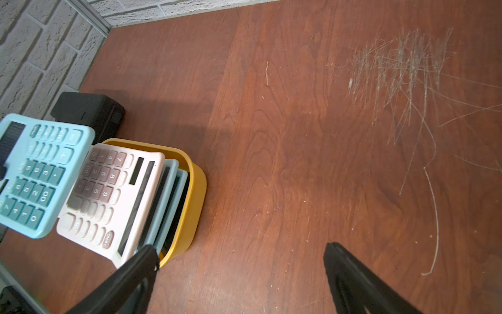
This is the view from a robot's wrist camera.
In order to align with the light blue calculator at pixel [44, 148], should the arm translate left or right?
Hmm, left.
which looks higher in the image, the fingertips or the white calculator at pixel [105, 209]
The white calculator at pixel [105, 209] is higher in the image.
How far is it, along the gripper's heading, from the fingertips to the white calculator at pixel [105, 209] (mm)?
102 millimeters more.
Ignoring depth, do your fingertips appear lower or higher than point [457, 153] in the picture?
The fingertips are lower in the picture.
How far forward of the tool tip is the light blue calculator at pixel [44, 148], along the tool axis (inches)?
5.2 inches ahead.
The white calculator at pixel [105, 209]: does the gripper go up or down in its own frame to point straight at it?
It's down in the gripper's frame.
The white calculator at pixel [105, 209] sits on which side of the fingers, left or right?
I'm going with left.
